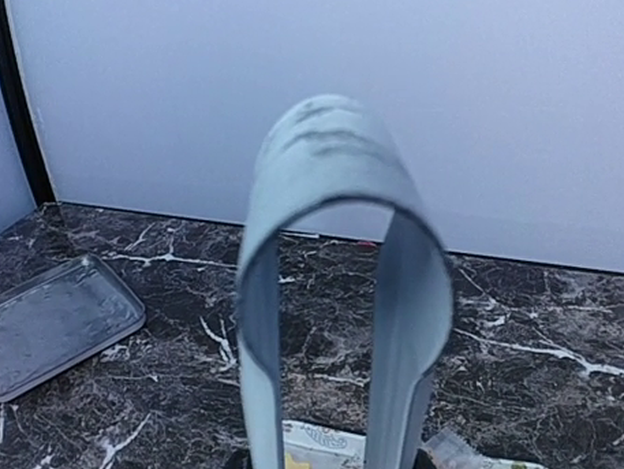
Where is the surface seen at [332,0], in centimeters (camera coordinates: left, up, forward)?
(-2.0, 24.3, 44.6)

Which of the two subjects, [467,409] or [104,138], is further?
[104,138]

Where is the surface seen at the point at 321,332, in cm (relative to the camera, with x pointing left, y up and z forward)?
(-0.8, -8.9, 41.8)

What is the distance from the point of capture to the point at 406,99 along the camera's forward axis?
1.549 ft

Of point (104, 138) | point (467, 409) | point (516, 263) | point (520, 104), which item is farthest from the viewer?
point (104, 138)

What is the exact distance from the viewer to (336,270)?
50.2cm

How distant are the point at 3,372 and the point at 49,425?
0.326ft

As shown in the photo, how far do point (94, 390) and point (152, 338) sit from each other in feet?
0.260

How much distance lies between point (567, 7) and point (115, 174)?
0.652 m

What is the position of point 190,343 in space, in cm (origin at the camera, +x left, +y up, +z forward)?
(11.3, -10.1, 41.8)

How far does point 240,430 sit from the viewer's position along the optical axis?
330mm

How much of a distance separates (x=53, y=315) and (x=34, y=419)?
149 millimetres

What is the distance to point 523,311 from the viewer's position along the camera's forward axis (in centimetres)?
41.2

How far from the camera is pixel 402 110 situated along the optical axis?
48.0cm

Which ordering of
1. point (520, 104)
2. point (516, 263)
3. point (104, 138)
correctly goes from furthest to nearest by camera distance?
point (104, 138), point (516, 263), point (520, 104)

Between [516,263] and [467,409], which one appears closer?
[467,409]

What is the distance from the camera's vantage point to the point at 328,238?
0.557 metres

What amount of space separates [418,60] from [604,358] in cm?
33.7

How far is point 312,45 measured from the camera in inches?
18.90

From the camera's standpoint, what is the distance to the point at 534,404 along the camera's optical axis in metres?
0.320

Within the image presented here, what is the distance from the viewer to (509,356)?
0.366 metres

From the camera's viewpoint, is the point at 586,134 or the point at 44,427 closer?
the point at 44,427

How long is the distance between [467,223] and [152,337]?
1.187ft
